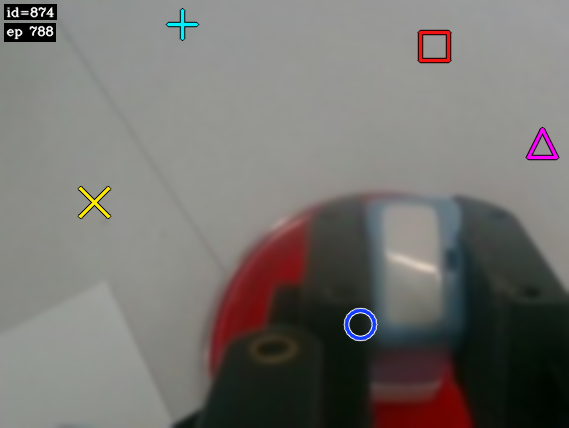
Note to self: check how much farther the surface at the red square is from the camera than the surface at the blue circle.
0.116 m

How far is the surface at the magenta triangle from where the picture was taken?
0.169 m

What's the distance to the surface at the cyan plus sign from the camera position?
0.205 m

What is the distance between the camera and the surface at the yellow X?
0.172 m

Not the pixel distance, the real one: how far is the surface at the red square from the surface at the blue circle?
0.139 m

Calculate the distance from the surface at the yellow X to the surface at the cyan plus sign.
0.070 m

